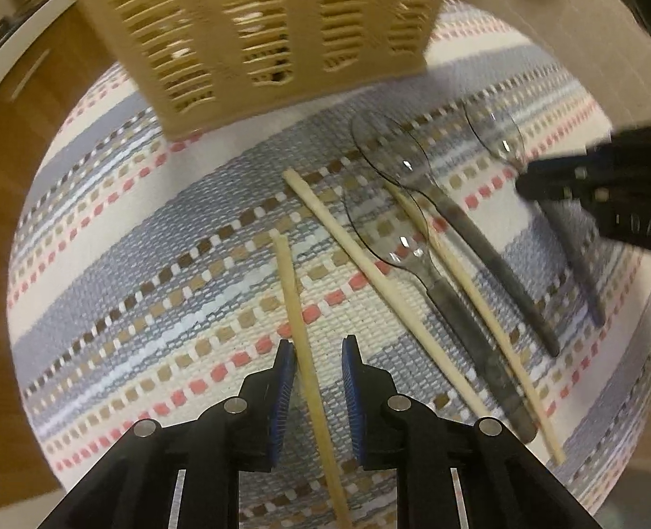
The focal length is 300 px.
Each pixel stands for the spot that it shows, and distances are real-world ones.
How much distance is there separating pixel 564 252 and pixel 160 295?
0.235 meters

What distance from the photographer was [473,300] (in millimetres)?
133

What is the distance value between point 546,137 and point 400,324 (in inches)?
7.09

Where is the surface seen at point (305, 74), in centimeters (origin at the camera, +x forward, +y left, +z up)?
(14.2, 1.1, 10.6)

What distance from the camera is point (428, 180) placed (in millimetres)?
145

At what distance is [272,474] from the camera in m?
0.116

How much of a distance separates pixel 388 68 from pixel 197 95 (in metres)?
0.116

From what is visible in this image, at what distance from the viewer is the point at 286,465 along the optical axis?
11.7 centimetres

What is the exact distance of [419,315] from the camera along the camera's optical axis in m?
0.134

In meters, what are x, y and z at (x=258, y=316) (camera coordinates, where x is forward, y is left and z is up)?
(0.133, 0.031, -0.024)

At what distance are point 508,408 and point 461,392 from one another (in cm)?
3.3

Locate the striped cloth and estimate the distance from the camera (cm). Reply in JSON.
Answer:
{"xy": [136, 254], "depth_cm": 14.3}

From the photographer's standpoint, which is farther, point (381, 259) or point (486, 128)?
point (486, 128)

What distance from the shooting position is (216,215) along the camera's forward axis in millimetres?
145

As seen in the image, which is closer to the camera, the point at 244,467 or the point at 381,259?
the point at 244,467

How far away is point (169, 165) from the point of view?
0.507 feet

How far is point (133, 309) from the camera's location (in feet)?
0.442

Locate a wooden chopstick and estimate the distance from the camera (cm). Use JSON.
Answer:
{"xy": [301, 337], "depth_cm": 13.1}

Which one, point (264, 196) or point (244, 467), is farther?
point (264, 196)
